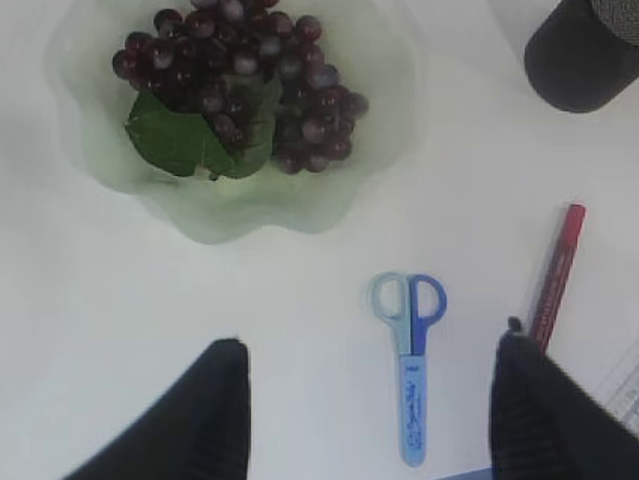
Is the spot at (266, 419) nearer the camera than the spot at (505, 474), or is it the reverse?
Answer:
the spot at (505, 474)
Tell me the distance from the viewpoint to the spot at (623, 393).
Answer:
20.1 inches
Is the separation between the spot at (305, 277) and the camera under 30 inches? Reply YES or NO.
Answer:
YES
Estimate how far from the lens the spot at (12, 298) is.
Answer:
18.6 inches
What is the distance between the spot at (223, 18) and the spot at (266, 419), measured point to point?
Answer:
10.1 inches
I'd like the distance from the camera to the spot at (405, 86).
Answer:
19.4 inches
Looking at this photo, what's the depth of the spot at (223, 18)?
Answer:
18.7 inches
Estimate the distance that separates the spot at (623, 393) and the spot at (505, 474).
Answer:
17.5 inches
